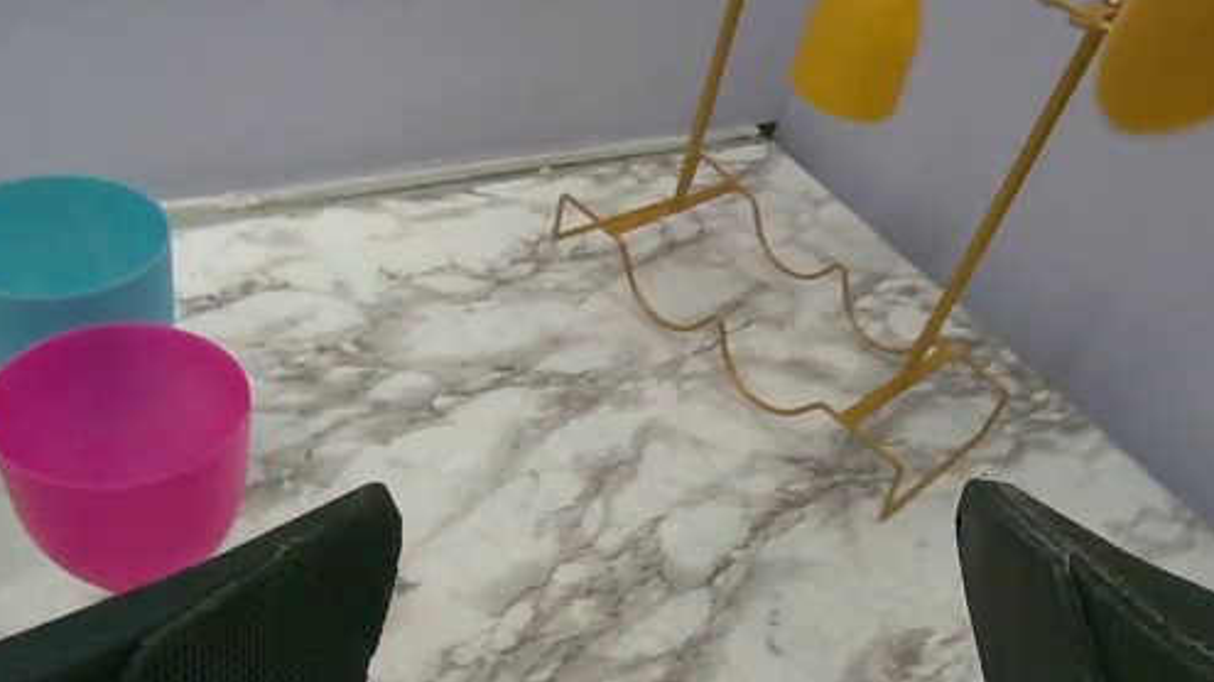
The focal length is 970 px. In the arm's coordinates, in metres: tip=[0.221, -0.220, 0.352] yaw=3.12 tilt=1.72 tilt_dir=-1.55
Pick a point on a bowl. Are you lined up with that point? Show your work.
Bowl: at (114, 425)
Where the gripper would land if lowered vertically: below the image
Error right in the image ~ -0.179 m
Error up in the image ~ 0.180 m
Image right, in the arm's axes = (cos(yaw), sin(yaw)) = (cos(3.12), sin(3.12)) = (-1.000, 0.022)
Image up, in the arm's axes = (-sin(yaw), cos(yaw)) = (-0.022, -1.000)
Move = error right * image right + error up * image up = -0.179 * (-1.000, 0.022) + 0.180 * (-0.022, -1.000) = (0.175, -0.184) m
Target = tip + move = (0.221, -0.220) + (0.175, -0.184) = (0.396, -0.404) m
Distance to move = sqrt(0.175**2 + (-0.184)**2) = 0.254 m
Lined up (within 0.02 m)? 0.254 >= 0.02, so no
